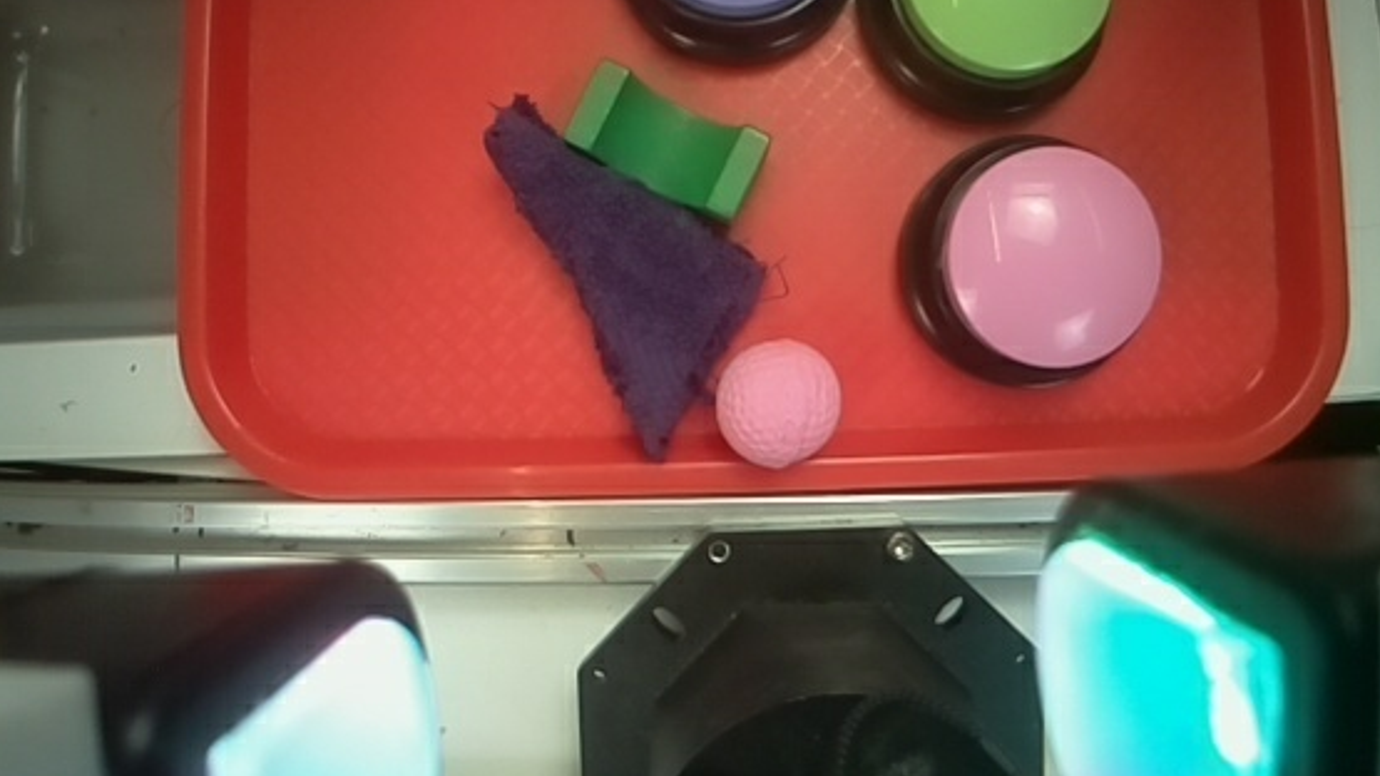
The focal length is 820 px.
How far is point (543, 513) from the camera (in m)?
0.275
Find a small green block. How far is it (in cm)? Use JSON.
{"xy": [665, 138], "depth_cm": 27.7}
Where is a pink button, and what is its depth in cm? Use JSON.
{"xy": [1050, 259], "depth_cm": 25.9}
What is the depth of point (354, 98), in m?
0.287
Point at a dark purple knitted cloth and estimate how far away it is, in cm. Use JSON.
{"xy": [630, 264], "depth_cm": 27.1}
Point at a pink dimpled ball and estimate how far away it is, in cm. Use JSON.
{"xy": [777, 404], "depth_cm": 26.1}
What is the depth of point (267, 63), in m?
0.286
